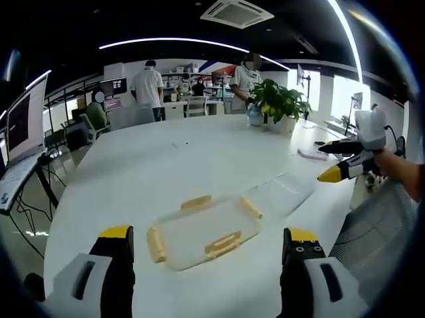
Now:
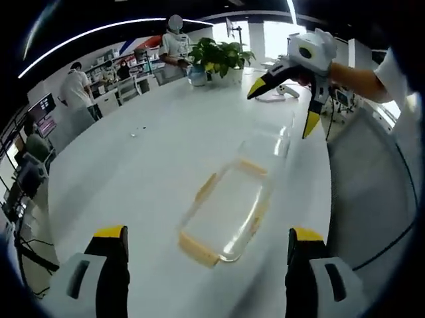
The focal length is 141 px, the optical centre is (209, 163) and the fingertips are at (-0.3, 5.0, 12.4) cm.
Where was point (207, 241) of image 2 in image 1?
[167, 242]
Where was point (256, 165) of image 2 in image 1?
[255, 207]
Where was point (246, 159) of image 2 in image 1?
[247, 200]
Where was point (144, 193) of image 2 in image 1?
[153, 188]
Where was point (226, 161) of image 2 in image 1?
[230, 193]
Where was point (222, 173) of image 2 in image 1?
[219, 202]
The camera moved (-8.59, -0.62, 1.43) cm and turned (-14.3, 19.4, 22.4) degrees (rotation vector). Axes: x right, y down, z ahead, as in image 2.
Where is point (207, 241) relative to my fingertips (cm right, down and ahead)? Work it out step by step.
In image 1: (167, 242)
Lens distortion: large, but it has little effect on this depth
Without the rotation = (167, 242) rotated by (14.3, -19.4, -22.4) degrees = (147, 227)
Disparity in x = 147 − 207 = -60 px
Pixels from centre = 147 − 209 = -62 px
Depth = (focal length × move right − pixels from centre × move ahead) / disparity = (141 × (-8.59) − (-62) × 1.43) / (-60) = (-1211.19 − (-88.66)) / (-60) = -1122.53 / (-60) = 18.7 cm
Right of the camera ≈ -0.4 cm
Down from the camera ≈ 11.5 cm
Offset = (right, down, depth) − fingertips = (-0.4, 11.5, 18.7) − (-0.3, 5.0, 12.4) = (-0.1, 6.5, 6.3) cm
Would closing now pinch that exact spot? no
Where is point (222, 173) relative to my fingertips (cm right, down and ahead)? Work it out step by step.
In image 1: (219, 202)
Lens distortion: small
Without the rotation = (219, 202) rotated by (14.3, -19.4, -22.4) degrees = (179, 169)
Disparity in x = 179 − 222 = -43 px
Pixels from centre = 179 − 209 = -30 px
Depth = (focal length × move right − pixels from centre × move ahead) / disparity = (141 × (-8.59) − (-30) × 1.43) / (-43) = (-1211.19 − (-42.9)) / (-43) = -1168.29 / (-43) = 27.2 cm
Right of the camera = (x − centre x) × depth / focal length = (222 − 209) × 27.2 / 141 = 2.5 cm
Down from the camera = (y − centre y) × depth / focal length = (173 − 163) × 27.2 / 141 = 1.9 cm
Offset = (right, down, depth) − fingertips = (2.5, 1.9, 27.2) − (-0.3, 5.0, 12.4) = (2.8, -3.1, 14.8) cm
Would closing now pinch that exact spot? no
